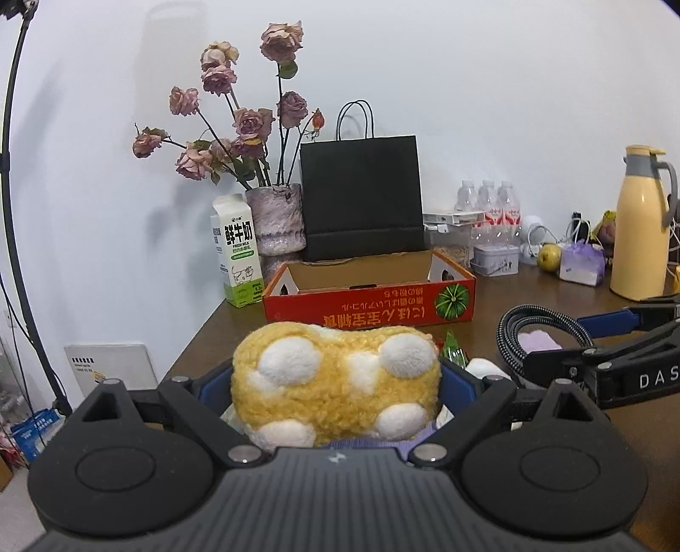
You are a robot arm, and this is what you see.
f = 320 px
In this image, the depth of pixel 451,251 is roughly 70.2 centimeters.
The direct distance between pixel 565,150 and pixel 542,421 works out to 103.4 centimeters.
Pixel 214,277 has a depth from the camera of 80.7 centimeters.
In this image, the depth of pixel 357,481 is roughly 5.1 centimeters.
Taking depth into account, pixel 210,105 and pixel 478,350 are 81.0 centimeters apart.
The nearer to the camera, of pixel 478,350 and pixel 542,421, is pixel 542,421.
The vector from pixel 214,277 to pixel 451,251 has a length of 60.5 centimeters.
The distance between the camera and pixel 565,150 comes out to 73.3 centimeters.
